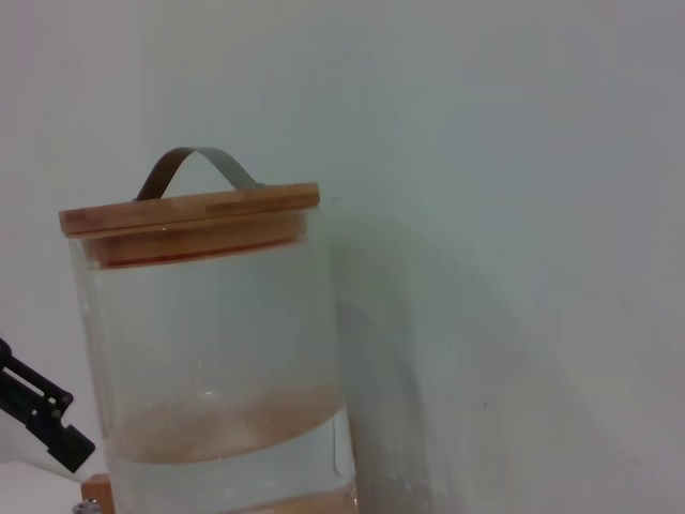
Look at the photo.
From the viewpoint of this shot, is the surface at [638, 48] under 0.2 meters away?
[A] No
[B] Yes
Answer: A
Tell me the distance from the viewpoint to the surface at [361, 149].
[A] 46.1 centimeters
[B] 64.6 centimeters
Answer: A
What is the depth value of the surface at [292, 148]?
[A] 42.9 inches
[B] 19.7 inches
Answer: B
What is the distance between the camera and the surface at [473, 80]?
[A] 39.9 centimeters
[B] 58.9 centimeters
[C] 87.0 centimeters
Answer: A
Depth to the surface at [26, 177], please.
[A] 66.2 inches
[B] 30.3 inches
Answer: B
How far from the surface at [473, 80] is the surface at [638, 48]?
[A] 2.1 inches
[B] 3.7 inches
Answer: B
